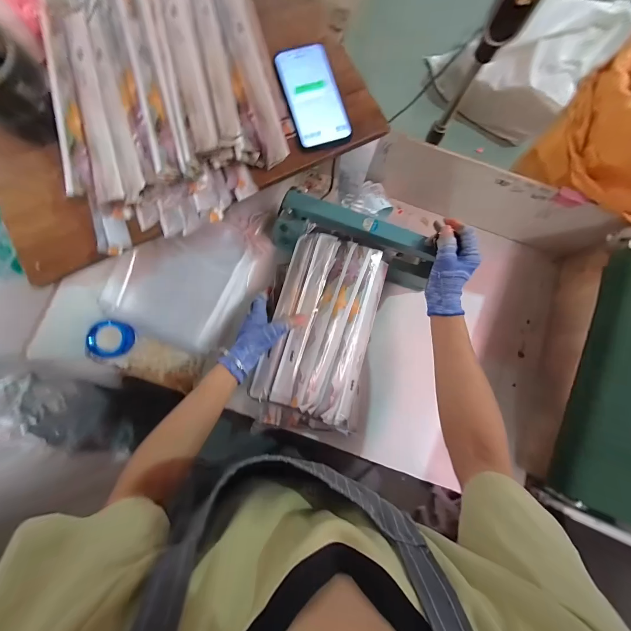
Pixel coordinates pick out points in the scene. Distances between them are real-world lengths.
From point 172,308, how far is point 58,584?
41.3cm

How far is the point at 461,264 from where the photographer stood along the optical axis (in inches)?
15.44

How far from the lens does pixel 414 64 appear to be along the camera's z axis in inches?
47.87

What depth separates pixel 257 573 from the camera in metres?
0.19

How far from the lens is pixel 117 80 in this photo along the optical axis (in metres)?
0.36

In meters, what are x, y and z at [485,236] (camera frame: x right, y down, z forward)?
(0.351, -0.163, 0.575)

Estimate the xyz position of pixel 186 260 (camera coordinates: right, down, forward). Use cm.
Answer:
(-24.4, -10.5, 52.8)

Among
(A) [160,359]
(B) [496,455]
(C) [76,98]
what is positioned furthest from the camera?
(A) [160,359]

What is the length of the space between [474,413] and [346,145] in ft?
1.34

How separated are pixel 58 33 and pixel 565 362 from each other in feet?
2.99

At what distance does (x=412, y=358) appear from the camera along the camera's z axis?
21.47 inches

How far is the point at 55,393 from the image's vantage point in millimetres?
571

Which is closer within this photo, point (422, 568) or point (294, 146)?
point (422, 568)

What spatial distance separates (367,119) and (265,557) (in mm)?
521

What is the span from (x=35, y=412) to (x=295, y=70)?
73.3cm

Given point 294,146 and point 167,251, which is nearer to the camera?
point 294,146

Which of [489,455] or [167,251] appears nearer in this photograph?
[489,455]

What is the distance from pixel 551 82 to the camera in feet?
3.38

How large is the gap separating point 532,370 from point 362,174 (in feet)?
1.56

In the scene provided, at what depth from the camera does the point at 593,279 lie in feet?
1.66

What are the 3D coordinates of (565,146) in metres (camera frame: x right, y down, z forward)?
(0.413, -0.278, 0.459)

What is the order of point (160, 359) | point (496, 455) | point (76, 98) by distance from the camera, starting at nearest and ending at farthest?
1. point (496, 455)
2. point (76, 98)
3. point (160, 359)

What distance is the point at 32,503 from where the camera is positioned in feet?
1.64
